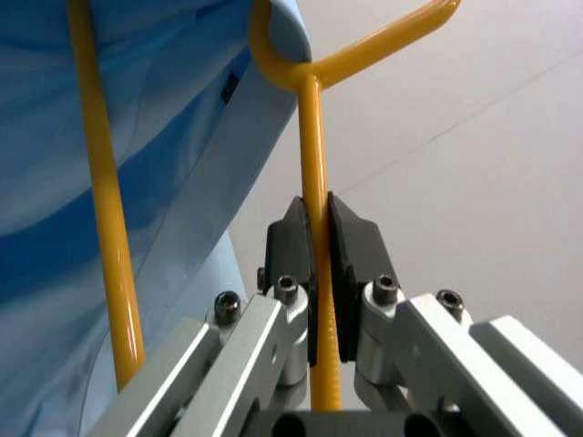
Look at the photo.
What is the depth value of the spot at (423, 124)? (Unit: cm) 70.8 cm
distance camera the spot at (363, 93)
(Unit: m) 0.750 m
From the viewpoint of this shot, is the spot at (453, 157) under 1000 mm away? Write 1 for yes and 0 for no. 1
